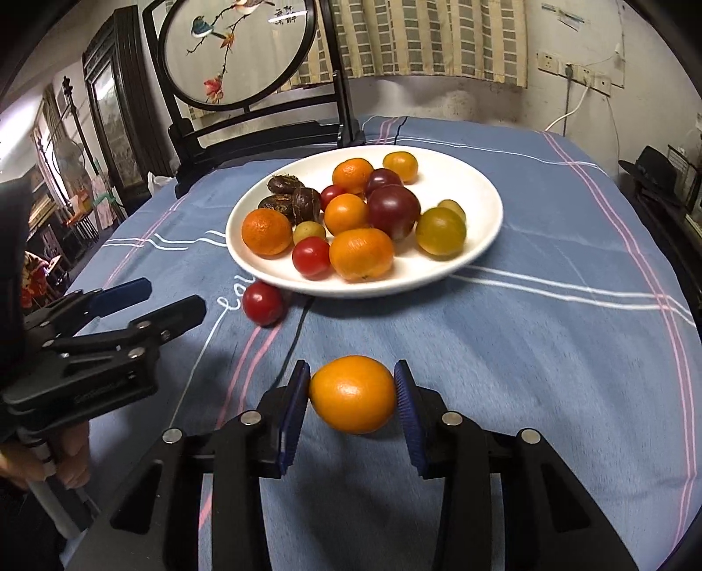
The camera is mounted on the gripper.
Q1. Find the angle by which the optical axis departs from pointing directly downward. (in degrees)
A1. 43 degrees

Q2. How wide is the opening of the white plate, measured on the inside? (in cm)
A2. 24.7 cm

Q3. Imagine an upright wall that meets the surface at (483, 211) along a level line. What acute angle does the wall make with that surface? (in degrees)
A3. 42 degrees

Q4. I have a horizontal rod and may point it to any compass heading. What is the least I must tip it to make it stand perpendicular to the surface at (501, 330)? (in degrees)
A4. 90 degrees

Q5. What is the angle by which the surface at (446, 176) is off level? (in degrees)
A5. 38 degrees

